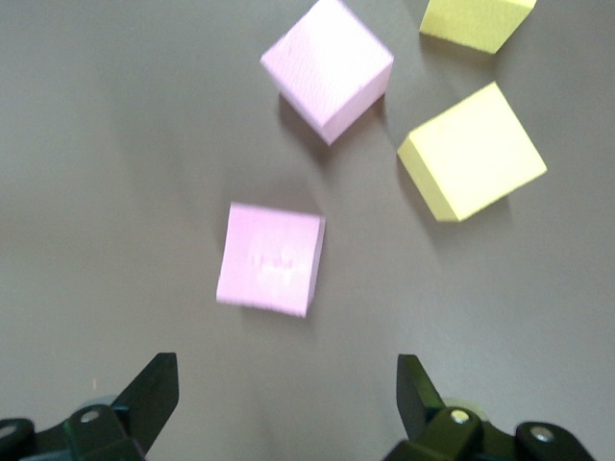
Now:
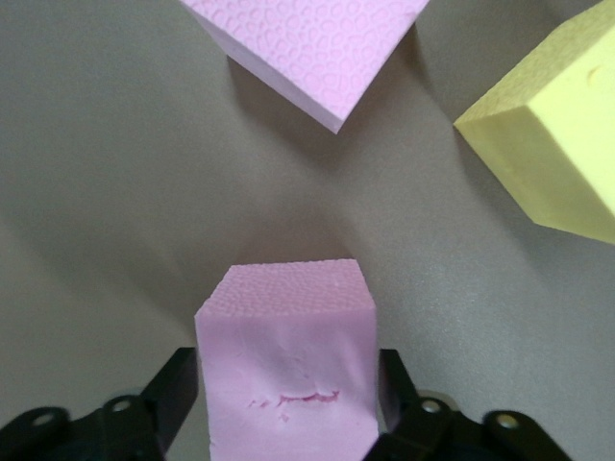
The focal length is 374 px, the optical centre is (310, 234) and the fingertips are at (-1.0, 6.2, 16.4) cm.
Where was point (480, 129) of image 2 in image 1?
[403, 153]
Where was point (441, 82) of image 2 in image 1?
[394, 128]
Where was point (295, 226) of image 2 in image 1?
[295, 191]
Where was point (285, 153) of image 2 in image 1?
[300, 150]
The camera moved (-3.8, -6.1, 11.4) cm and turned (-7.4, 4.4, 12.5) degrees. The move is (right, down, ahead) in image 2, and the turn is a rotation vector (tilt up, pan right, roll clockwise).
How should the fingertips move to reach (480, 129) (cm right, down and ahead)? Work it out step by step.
Match in image 1: (403, 153)
Lens distortion: small
Without the rotation = (403, 153) rotated by (7.4, -4.4, -12.5) degrees = (351, 87)
Disparity in x = 351 − 480 = -129 px
Pixels from centre = 351 − 310 = 41 px
Depth = (focal length × move right − pixels from centre × move ahead) / disparity = (374 × (-3.8) − 41 × 11.4) / (-129) = (-1421.2 − 467.4) / (-129) = -1888.6 / (-129) = 14.6 cm
Right of the camera = (x − centre x) × depth / focal length = (480 − 310) × 14.6 / 374 = 6.6 cm
Down from the camera = (y − centre y) × depth / focal length = (129 − 234) × 14.6 / 374 = -4.1 cm
Offset = (right, down, depth) − fingertips = (6.6, -4.1, 14.6) − (-1.0, 6.2, 16.4) = (7.6, -10.3, -1.8) cm
If I closed now, would that point be between the fingertips? no
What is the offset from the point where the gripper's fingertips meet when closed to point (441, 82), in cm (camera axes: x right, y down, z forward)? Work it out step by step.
Match in image 1: (394, 128)
Lens distortion: small
Without the rotation = (394, 128) rotated by (7.4, -4.4, -12.5) degrees = (337, 62)
Disparity in x = 337 − 441 = -104 px
Pixels from centre = 337 − 310 = 27 px
Depth = (focal length × move right − pixels from centre × move ahead) / disparity = (374 × (-3.8) − 27 × 11.4) / (-104) = (-1421.2 − 307.8) / (-104) = -1729 / (-104) = 16.6 cm
Right of the camera = (x − centre x) × depth / focal length = (441 − 310) × 16.6 / 374 = 5.8 cm
Down from the camera = (y − centre y) × depth / focal length = (82 − 234) × 16.6 / 374 = -6.7 cm
Offset = (right, down, depth) − fingertips = (5.8, -6.7, 16.6) − (-1.0, 6.2, 16.4) = (6.8, -12.9, 0.2) cm
If I closed now, would that point be between the fingertips? no
